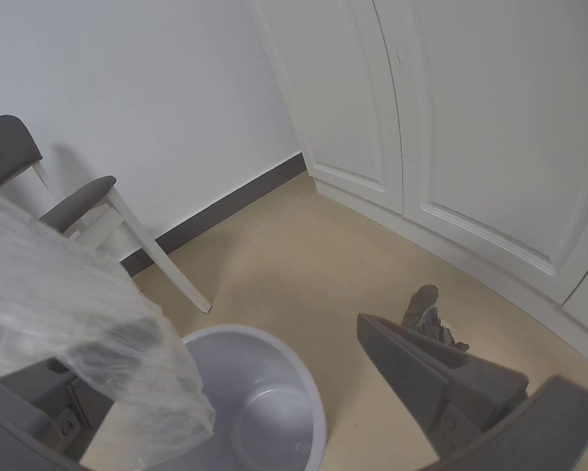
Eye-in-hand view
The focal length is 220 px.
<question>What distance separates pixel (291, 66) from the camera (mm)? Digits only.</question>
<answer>486</answer>
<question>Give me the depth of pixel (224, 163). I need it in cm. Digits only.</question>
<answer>79.9</answer>
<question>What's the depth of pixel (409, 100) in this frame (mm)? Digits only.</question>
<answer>318</answer>
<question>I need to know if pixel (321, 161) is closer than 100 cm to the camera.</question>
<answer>Yes.</answer>
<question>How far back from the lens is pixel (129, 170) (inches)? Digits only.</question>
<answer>23.9</answer>
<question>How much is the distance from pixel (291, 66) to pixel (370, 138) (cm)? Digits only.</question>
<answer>29.5</answer>
